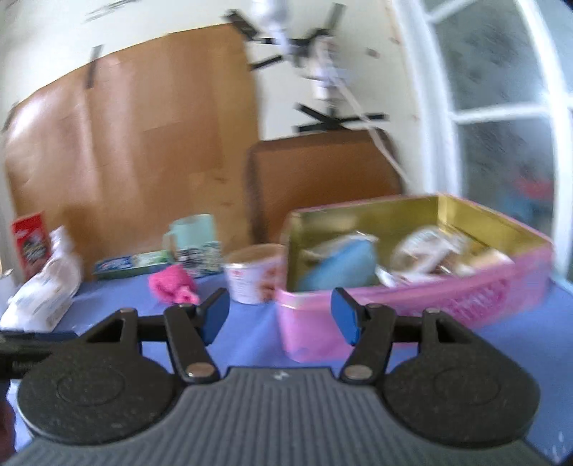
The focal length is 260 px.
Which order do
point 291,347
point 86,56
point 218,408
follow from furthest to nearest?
point 86,56
point 291,347
point 218,408

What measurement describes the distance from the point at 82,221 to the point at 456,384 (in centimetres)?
74.1

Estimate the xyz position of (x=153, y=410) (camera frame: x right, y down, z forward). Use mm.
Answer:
(-25, 36, 40)

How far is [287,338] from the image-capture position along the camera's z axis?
0.21 meters

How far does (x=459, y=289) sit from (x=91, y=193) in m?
0.71

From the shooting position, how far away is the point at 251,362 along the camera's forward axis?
0.21 meters

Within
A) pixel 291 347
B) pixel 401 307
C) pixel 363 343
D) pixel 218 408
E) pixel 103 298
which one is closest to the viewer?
pixel 218 408

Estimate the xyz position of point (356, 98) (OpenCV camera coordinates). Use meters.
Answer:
(0.184, -0.310, 0.559)

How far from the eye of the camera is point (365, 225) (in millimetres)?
481

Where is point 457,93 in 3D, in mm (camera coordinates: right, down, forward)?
(427, -324, 467)

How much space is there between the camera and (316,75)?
477 millimetres

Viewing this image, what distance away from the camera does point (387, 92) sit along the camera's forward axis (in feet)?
1.84

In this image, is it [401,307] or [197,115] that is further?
[197,115]

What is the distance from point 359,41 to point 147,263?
720mm

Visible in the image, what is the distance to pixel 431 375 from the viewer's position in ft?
0.16

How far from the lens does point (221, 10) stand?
46.8 cm

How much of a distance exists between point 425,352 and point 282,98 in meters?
0.58

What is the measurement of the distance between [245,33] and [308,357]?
633mm

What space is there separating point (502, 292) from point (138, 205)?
2.171 feet

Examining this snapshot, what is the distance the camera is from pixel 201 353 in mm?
64

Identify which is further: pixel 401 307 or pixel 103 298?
pixel 103 298

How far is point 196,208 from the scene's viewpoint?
57.5 cm
